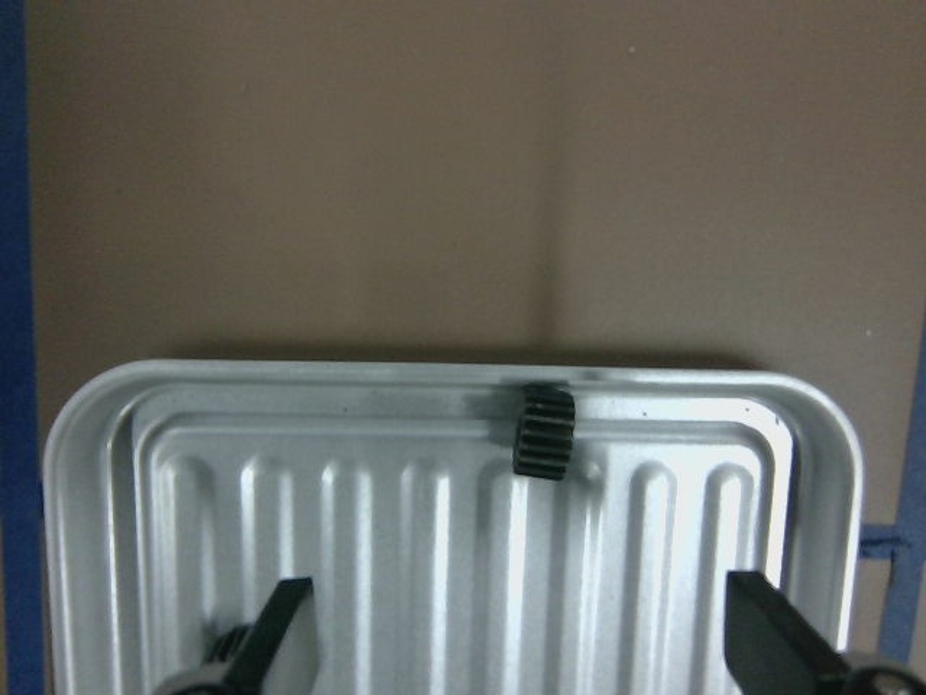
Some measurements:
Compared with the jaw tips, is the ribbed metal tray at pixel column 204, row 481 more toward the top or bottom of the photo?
top

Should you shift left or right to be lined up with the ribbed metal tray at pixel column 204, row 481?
left

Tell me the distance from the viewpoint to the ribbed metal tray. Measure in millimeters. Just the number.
173

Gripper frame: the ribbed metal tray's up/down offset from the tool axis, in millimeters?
22 up

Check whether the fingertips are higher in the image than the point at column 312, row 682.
yes

